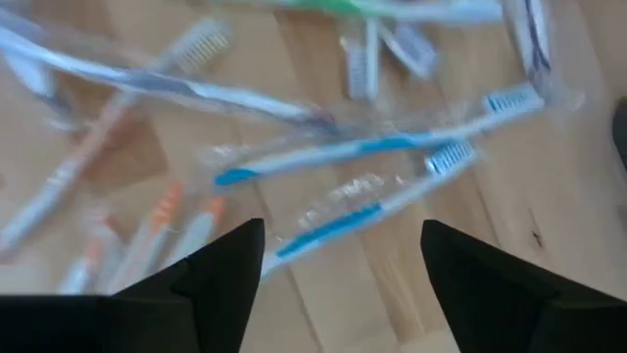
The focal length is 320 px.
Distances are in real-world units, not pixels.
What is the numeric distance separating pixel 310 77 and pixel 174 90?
77 mm

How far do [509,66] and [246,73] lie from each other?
0.510 ft

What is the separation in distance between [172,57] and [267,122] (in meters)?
0.06

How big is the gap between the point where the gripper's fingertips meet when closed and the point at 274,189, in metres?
0.08

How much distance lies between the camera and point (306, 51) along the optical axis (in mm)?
182

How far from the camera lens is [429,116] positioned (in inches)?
7.35

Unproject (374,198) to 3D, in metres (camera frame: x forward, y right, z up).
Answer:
(0.186, 0.036, -0.012)

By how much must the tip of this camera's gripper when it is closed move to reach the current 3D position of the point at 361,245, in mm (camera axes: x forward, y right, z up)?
(78, 18, -21)

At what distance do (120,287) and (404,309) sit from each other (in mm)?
160

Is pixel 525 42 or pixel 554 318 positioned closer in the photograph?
pixel 554 318

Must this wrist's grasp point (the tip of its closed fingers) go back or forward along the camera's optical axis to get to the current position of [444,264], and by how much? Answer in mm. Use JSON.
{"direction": "back", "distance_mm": 19}

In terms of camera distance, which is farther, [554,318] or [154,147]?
[154,147]

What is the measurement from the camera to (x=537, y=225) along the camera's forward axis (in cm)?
19.1

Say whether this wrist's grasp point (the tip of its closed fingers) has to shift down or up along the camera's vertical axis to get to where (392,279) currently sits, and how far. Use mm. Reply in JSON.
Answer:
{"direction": "down", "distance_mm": 42}

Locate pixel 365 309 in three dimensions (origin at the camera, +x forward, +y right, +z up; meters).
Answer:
(0.188, 0.031, -0.078)

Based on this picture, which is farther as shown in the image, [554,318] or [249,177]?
[249,177]

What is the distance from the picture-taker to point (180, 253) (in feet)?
0.59

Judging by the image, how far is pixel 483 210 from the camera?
0.623 feet

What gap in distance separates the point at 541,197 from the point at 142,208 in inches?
9.30

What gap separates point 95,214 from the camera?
180mm

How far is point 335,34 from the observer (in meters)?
0.18

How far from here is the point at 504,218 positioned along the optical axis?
7.50 inches

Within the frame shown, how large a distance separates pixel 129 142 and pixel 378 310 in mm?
174

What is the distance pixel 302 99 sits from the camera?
18.3cm

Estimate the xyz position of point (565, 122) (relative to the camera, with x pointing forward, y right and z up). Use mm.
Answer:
(191, 153, 34)
